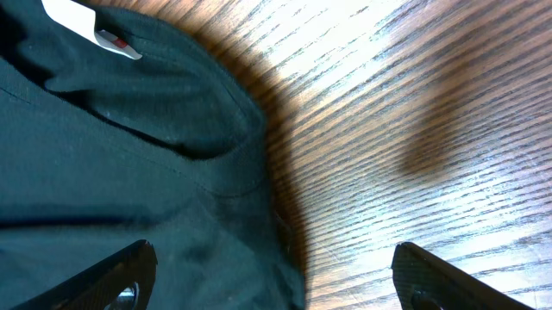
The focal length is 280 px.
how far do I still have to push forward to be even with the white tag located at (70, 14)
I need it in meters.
Something like 0.075 meters.
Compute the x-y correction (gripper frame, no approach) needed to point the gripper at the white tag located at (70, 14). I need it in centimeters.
In the end effector's frame, pointing the fingers straight at the white tag located at (70, 14) calls for a shift of 9.7 centimeters left and 7.7 centimeters up.
